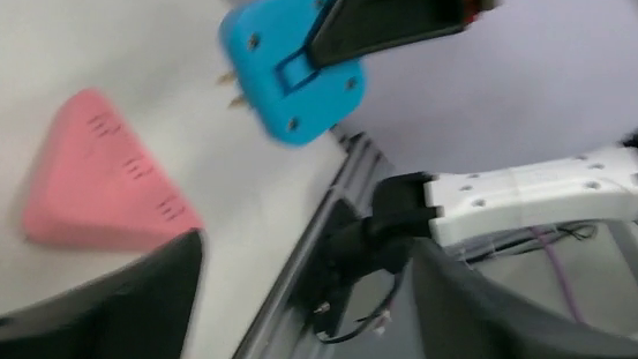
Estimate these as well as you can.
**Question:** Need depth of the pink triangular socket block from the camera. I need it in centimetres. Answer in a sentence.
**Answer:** It's 32.2cm away.

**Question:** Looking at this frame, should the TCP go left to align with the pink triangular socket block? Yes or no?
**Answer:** Yes

